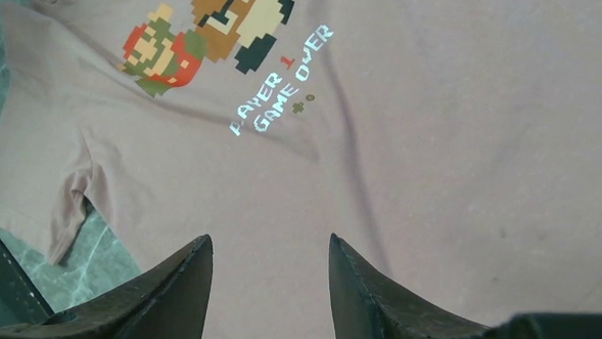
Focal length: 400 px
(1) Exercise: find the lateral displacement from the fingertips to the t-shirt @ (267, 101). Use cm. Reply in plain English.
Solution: The horizontal offset in the image from the tool tip to the t-shirt @ (267, 101) is 1.0 cm to the left.
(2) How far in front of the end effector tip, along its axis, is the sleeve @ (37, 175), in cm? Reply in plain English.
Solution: The forward distance from the fingertips along the approach axis to the sleeve @ (37, 175) is 21.8 cm.
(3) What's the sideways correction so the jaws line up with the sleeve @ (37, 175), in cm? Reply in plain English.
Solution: The sideways correction needed to align the end effector with the sleeve @ (37, 175) is 26.9 cm to the left.
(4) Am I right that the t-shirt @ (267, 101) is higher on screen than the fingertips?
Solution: Yes.
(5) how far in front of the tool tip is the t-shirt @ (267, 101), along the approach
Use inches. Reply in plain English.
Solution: In the gripper's forward direction, the gap from the tips to the t-shirt @ (267, 101) measures 8.2 in.
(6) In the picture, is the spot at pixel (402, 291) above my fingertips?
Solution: No.
